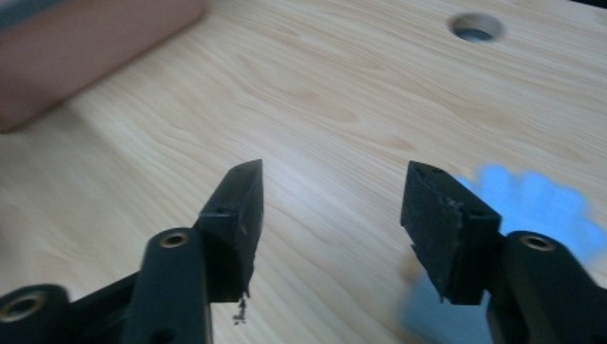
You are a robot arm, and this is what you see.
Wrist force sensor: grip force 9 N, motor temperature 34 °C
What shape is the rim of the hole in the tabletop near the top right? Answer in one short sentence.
The rim of the hole is round.
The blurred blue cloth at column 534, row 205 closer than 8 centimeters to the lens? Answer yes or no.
No
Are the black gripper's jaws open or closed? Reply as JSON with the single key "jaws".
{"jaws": "open"}
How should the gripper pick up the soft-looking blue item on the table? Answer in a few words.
Pinch a raised edge gently
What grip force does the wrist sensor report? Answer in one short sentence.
The reported grip force is 9 N.
